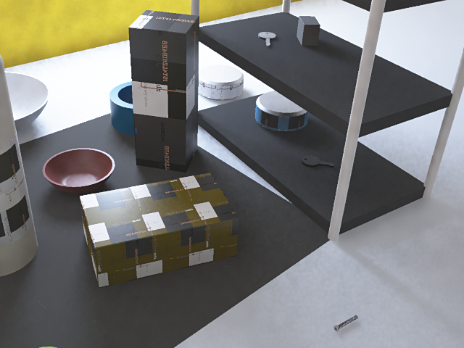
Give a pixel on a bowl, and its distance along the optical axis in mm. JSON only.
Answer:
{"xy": [78, 170], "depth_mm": 796}

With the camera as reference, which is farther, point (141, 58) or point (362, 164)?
point (362, 164)

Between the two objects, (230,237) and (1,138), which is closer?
(1,138)

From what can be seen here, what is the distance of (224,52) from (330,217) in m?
0.28

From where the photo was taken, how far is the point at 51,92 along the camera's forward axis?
100.1 centimetres

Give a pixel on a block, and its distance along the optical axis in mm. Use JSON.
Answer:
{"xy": [308, 30], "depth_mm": 797}

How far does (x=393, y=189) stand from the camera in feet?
2.53

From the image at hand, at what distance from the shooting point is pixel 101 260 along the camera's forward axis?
1.963ft

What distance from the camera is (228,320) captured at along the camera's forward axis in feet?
1.94

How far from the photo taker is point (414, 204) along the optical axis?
77.6 cm

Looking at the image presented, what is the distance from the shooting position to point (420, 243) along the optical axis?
707mm

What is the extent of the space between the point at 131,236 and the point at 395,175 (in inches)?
15.64

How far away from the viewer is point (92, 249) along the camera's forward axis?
0.61m

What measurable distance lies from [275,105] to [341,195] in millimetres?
264

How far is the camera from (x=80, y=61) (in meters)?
1.12

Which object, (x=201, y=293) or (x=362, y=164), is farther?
(x=362, y=164)

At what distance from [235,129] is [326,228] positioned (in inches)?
9.78

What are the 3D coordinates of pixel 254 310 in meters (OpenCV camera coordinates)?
(0.024, 0.146, 0.604)

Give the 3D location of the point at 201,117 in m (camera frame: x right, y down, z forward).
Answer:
(-0.049, -0.092, 0.916)
